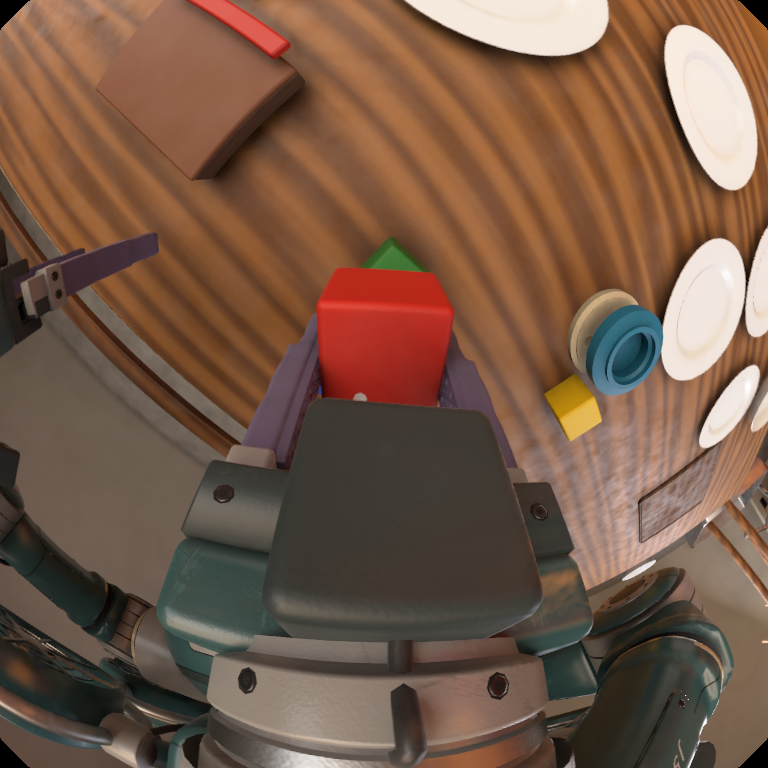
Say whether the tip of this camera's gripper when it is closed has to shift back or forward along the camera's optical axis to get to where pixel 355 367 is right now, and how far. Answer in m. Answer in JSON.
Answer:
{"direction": "back", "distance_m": 0.045}

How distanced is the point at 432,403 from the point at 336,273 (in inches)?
2.82

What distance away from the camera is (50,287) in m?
0.084

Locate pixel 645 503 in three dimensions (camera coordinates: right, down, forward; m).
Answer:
(0.637, 0.291, 0.542)

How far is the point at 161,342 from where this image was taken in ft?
0.996

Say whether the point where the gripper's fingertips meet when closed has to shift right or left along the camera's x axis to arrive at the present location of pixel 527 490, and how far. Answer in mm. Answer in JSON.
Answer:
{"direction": "right", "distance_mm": 34}

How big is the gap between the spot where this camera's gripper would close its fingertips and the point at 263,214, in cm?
17.4

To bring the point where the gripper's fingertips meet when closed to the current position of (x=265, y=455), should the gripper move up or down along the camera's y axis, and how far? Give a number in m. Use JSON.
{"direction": "down", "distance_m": 0.046}

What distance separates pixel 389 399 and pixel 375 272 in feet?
0.192

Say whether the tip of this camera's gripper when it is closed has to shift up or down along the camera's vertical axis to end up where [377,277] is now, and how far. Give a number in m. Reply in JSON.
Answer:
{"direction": "up", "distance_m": 0.018}

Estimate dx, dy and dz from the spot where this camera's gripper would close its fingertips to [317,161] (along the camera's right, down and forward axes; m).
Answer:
(-0.054, -0.156, 0.045)

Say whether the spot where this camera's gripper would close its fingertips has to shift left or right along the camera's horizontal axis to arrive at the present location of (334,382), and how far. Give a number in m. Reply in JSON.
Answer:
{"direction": "left", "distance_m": 0.019}

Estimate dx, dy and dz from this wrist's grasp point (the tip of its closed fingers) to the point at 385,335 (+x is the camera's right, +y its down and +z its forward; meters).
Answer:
(0.002, 0.011, -0.053)

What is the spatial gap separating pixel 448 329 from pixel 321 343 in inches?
1.85

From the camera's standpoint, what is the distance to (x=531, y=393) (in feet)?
1.150

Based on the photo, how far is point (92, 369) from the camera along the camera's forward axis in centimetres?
141.4

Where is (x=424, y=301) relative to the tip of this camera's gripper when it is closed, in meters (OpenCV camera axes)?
(0.016, -0.002, -0.056)

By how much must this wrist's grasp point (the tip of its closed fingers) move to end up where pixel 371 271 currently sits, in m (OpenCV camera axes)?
(-0.005, -0.024, -0.027)

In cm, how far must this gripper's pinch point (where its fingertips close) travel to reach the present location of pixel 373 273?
3.7

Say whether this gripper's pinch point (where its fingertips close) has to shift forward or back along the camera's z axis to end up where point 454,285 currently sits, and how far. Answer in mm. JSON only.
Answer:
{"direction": "forward", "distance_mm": 111}
